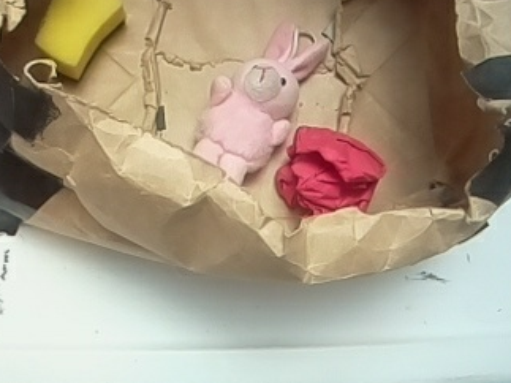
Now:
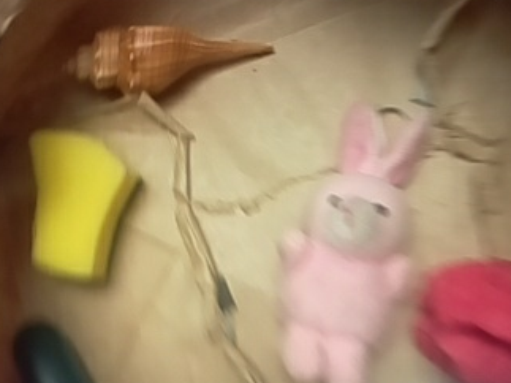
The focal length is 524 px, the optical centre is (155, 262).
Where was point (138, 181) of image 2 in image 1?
[122, 21]
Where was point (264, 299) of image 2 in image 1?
[187, 129]
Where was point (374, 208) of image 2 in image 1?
[280, 79]
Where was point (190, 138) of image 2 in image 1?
[168, 6]
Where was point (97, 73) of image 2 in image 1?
out of view
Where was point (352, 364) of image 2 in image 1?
[235, 175]
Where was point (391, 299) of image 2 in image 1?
[272, 145]
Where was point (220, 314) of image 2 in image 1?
[154, 128]
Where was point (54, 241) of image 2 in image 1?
[54, 35]
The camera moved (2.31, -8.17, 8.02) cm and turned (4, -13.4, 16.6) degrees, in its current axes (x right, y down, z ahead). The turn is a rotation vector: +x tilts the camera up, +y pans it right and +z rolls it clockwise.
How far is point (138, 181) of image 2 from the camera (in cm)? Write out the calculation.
Match in image 1: (122, 21)
Lens distortion: small
Without the rotation = (122, 21) rotated by (-4, 13.4, -16.6) degrees = (182, 65)
Parallax in y = 65 − 181 = -116 px
Pixels from centre = 65 − 262 = -197 px
Depth = (focal length × move down − pixels from centre × move ahead) / parallax = (524 × (-8.17) − (-197) × 8.02) / (-116) = (-4281.08 − (-1579.94)) / (-116) = -2701.14 / (-116) = 23.3 cm
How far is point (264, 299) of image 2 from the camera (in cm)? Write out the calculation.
Match in image 1: (187, 129)
Lens distortion: small
Without the rotation = (187, 129) rotated by (-4, 13.4, -16.6) degrees = (275, 142)
Parallax in y = 142 − 299 = -157 px
Pixels from centre = 142 − 262 = -120 px
Depth = (focal length × move down − pixels from centre × move ahead) / parallax = (524 × (-8.17) − (-120) × 8.02) / (-157) = (-4281.08 − (-962.4)) / (-157) = -3318.68 / (-157) = 21.1 cm
